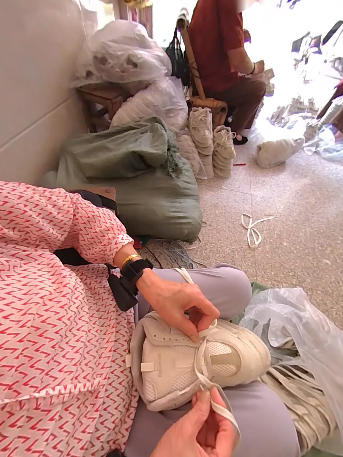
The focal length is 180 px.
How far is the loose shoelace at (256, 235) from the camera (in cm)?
112.0
